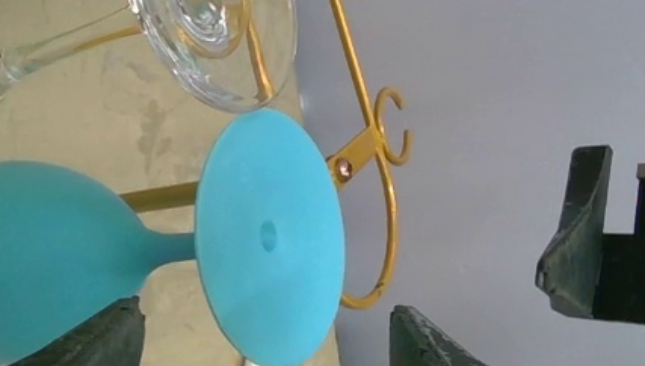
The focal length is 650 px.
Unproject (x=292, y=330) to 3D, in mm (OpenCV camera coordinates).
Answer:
(-9, 43, 188)

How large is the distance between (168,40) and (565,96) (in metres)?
0.695

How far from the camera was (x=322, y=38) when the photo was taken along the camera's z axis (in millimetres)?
908

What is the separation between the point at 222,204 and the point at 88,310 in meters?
0.078

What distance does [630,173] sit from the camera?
2.429 feet

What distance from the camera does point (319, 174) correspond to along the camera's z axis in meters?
0.214

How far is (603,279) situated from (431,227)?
49.9 centimetres

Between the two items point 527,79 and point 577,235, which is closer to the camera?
point 577,235

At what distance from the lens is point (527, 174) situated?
79.7 cm

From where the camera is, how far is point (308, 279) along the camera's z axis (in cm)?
20.2

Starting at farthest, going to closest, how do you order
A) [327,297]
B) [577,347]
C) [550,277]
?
[577,347] > [550,277] > [327,297]

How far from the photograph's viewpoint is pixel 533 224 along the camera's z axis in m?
0.798

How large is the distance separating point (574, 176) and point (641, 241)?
0.050 meters

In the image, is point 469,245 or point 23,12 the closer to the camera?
point 23,12

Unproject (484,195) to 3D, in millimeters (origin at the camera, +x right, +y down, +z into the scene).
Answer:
(203, 17, 825)

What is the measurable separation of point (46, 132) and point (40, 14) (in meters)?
0.098

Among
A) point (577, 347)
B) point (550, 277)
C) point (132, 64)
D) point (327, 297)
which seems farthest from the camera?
point (577, 347)

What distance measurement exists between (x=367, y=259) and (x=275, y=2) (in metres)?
0.731

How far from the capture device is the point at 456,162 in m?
0.838

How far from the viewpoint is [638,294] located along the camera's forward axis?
0.353 m

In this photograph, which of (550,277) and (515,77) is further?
(515,77)

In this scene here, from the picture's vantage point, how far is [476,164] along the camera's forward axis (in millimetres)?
826

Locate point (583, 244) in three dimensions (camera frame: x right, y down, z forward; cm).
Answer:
(13.6, 3.2, 34.2)
